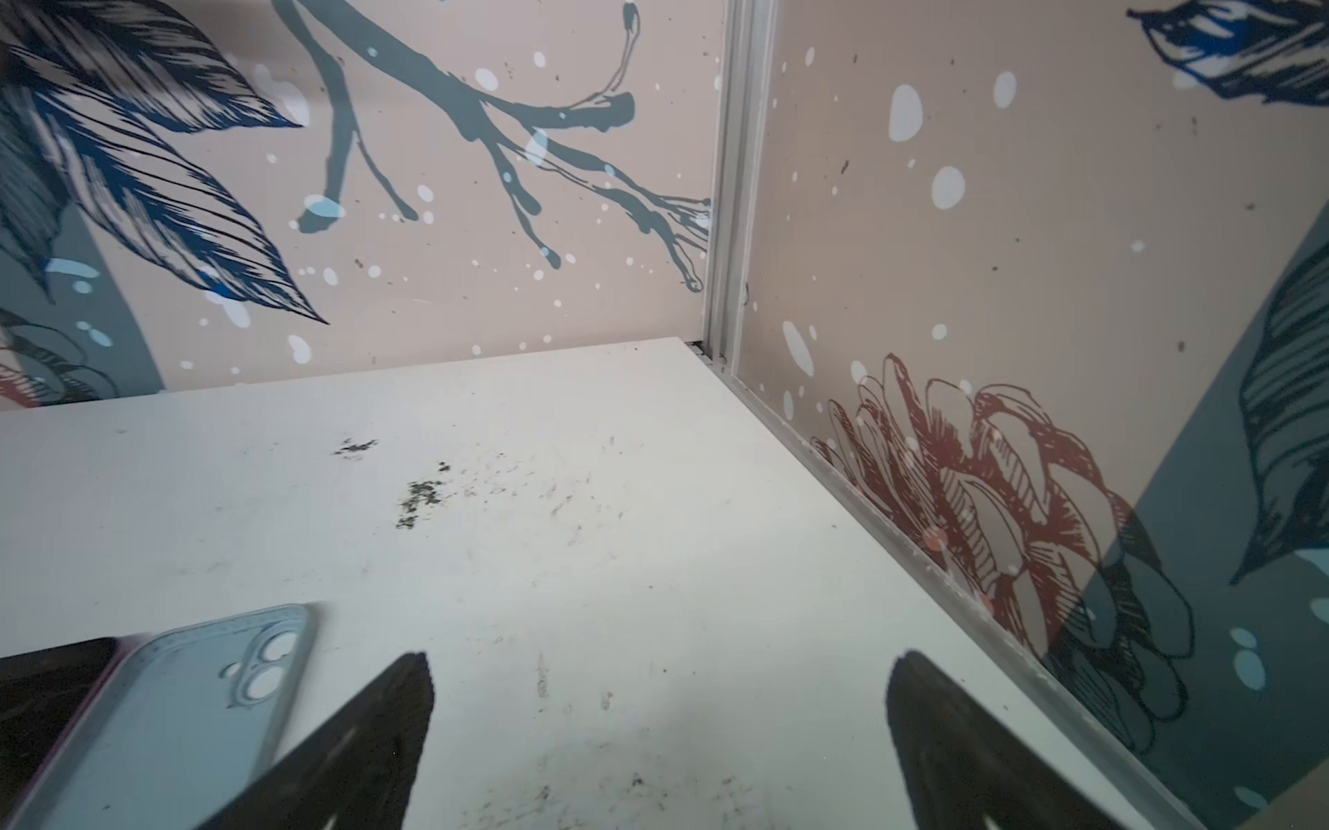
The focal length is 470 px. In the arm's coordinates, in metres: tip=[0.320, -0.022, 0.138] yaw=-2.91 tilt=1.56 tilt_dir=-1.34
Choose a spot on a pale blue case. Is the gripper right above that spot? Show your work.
Pale blue case: at (173, 739)
Spot straight below the gripper: below the picture
Gap right in the picture ≈ -0.200 m
Gap up in the picture ≈ 0.055 m
Picture right, in the arm's axes = (cos(yaw), sin(yaw)) = (cos(-2.91), sin(-2.91)) = (-0.973, -0.230)
Picture up, in the arm's axes = (-sin(yaw), cos(yaw)) = (0.230, -0.973)
Move = gap right · picture right + gap up · picture up = -0.200 · (-0.973, -0.230) + 0.055 · (0.230, -0.973) = (0.207, -0.008) m
New position = tip + move = (0.320, -0.022) + (0.207, -0.008) = (0.527, -0.030) m
Length of the move = √(0.207² + (-0.008)²) = 0.207 m
Lined up (within 0.02 m)? 0.207 ≥ 0.02, so no
